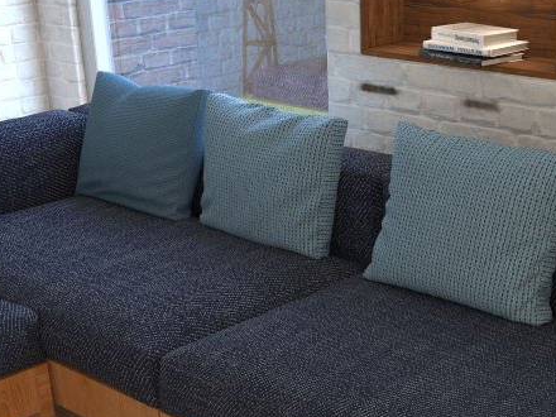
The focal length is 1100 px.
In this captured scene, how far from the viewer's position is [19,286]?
299 cm

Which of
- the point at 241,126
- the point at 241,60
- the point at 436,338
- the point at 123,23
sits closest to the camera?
the point at 436,338

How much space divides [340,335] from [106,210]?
127 cm

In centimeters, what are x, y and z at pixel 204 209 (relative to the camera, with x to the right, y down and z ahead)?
(-22, 1, 338)

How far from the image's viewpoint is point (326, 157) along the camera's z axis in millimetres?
3015

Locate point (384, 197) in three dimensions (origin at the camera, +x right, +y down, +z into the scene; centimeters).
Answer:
(29, -3, 299)

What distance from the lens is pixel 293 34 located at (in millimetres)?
3868

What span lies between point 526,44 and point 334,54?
61cm

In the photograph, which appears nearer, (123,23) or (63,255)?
(63,255)

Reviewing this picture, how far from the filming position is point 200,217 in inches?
132

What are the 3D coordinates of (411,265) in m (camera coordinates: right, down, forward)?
(0.33, 0.14, 2.69)

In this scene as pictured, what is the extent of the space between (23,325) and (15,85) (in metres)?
2.15

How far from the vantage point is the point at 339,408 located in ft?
7.22

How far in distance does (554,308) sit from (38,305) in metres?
1.31

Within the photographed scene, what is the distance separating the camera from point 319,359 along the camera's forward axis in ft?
7.81

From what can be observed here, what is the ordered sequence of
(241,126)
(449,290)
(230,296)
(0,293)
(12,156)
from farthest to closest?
1. (12,156)
2. (241,126)
3. (0,293)
4. (230,296)
5. (449,290)

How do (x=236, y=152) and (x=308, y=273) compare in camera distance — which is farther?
(x=236, y=152)

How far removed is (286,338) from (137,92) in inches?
52.1

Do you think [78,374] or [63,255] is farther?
[63,255]

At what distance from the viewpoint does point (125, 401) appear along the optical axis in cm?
269

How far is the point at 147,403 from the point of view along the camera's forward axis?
261 cm

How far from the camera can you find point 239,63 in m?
4.10

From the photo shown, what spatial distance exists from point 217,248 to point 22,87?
1.97 metres
